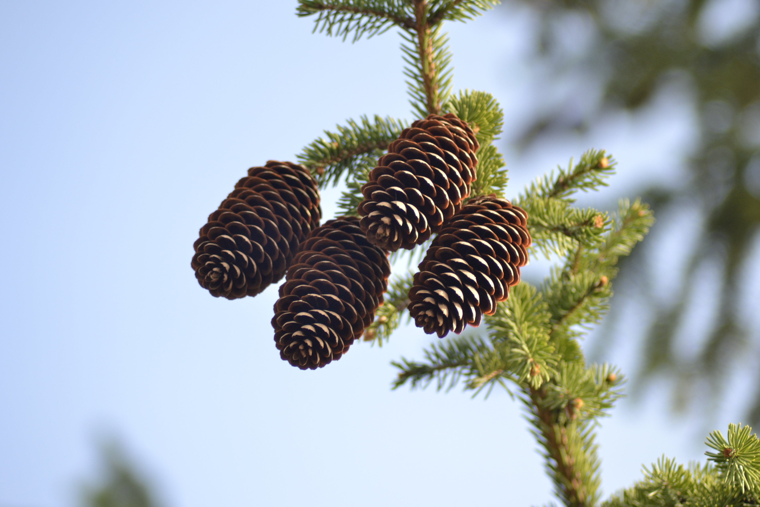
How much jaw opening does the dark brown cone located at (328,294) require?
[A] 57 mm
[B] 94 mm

A

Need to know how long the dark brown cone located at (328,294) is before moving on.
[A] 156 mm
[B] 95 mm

B

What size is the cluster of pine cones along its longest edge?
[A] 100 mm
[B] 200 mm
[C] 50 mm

B

